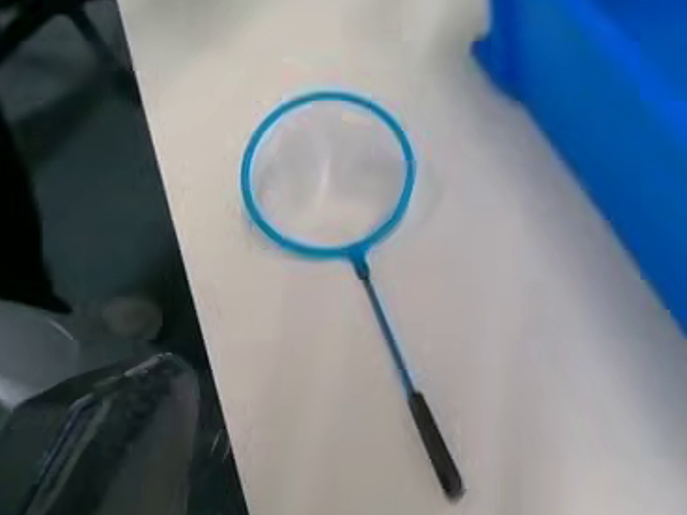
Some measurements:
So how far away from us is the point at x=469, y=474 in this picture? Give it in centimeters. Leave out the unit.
22.6
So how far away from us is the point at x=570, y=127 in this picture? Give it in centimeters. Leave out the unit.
29.0
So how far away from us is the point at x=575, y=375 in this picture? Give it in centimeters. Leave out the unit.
23.8
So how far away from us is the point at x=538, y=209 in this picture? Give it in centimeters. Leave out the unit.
28.4
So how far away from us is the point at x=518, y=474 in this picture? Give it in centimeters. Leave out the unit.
22.3
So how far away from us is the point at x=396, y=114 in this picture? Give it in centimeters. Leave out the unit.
33.2
